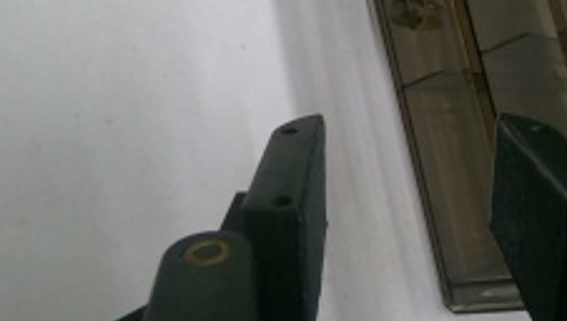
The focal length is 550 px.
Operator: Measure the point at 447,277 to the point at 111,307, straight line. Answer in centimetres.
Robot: 10.9 centimetres
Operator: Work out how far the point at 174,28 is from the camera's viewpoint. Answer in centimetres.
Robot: 15.2 centimetres
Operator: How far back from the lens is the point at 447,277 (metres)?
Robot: 0.184 metres
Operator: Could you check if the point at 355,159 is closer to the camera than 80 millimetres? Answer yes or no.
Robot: No
